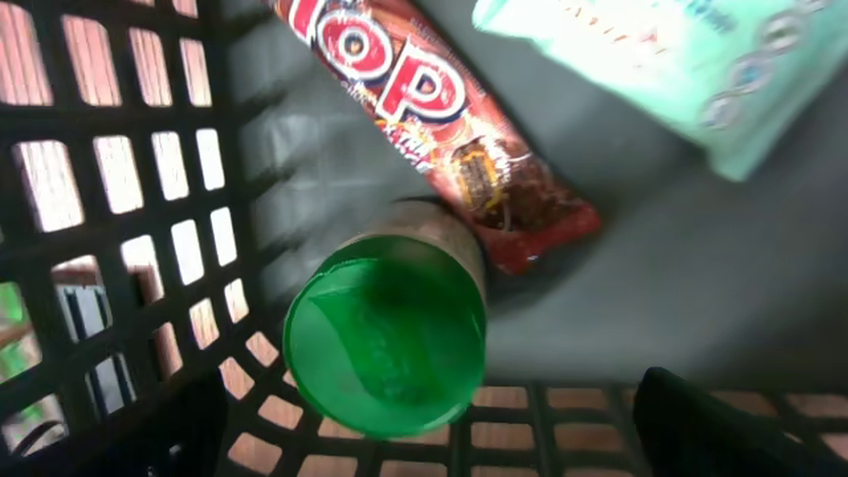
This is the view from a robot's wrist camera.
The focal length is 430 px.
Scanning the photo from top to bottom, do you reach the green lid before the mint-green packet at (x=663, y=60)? no
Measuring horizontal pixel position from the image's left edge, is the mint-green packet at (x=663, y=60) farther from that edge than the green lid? yes
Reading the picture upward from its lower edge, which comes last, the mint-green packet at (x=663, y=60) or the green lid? the mint-green packet
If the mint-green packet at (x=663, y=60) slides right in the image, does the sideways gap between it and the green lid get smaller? no
